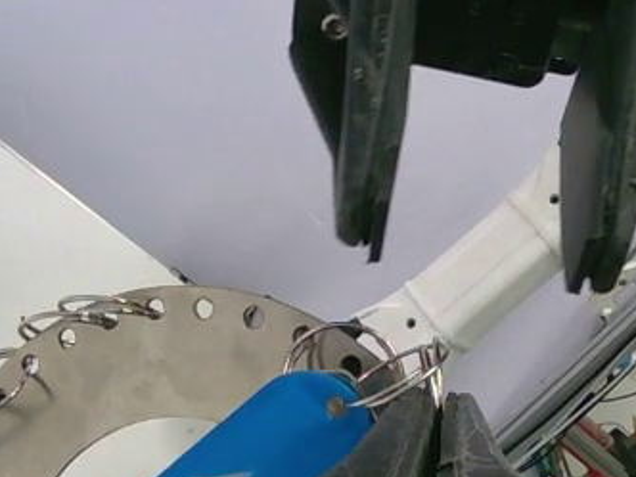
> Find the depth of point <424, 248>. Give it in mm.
Depth: 840 millimeters.
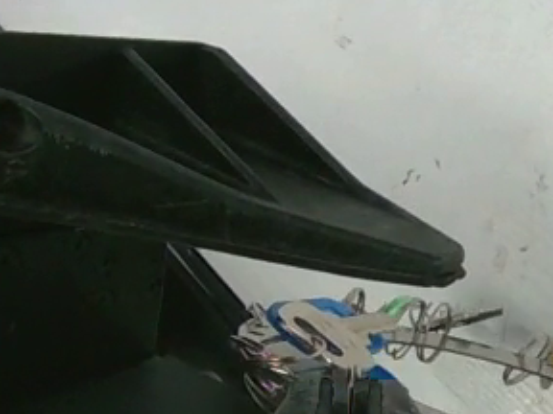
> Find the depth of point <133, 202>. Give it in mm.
Depth: 141 millimeters.
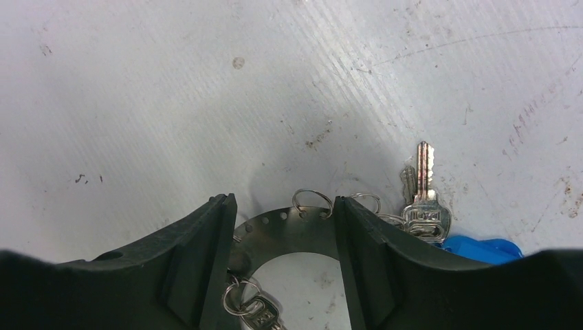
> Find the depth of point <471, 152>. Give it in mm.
Depth: 153 millimeters.
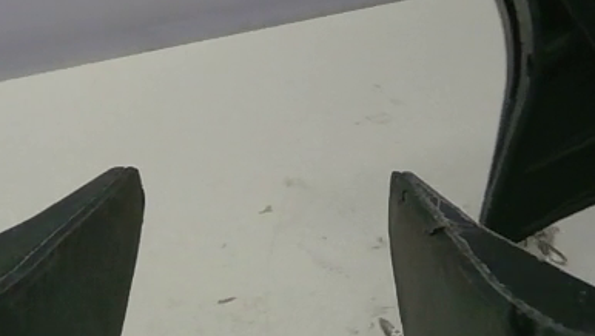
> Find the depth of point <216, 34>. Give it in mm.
Depth: 805 millimeters.
